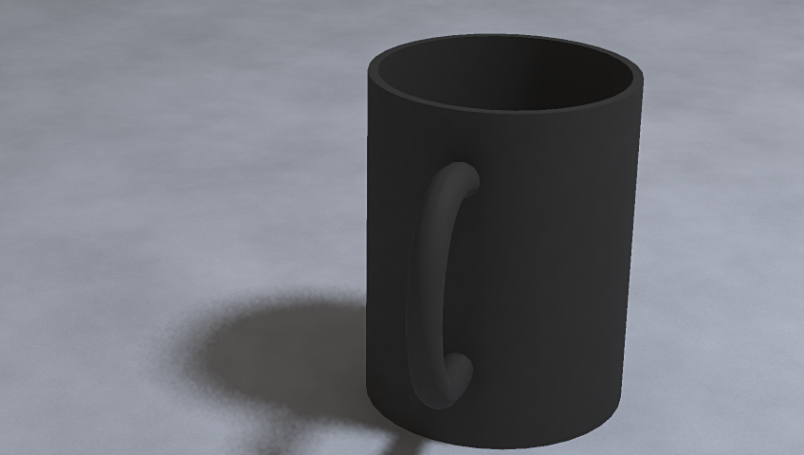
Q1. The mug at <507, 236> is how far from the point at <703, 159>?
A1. About 11.2 inches.

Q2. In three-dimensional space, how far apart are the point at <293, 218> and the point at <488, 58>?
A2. roughly 6.2 inches

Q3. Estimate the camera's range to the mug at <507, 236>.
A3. I'd estimate 18.1 inches.

